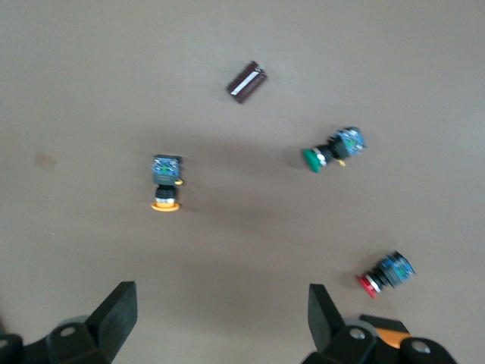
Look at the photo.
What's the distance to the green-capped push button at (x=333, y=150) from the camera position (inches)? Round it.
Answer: 16 in from the camera.
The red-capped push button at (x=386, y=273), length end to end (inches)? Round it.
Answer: It measures roughly 3 in.
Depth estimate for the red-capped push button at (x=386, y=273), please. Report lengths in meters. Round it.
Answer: Depth: 0.45 m.
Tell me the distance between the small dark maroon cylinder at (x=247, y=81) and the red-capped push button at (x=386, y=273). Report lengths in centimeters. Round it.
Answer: Estimated: 36 cm.
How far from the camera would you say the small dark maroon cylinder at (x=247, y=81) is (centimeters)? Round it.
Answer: Roughly 38 cm.
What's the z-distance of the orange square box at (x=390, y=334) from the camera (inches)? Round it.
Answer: It's about 19 in away.
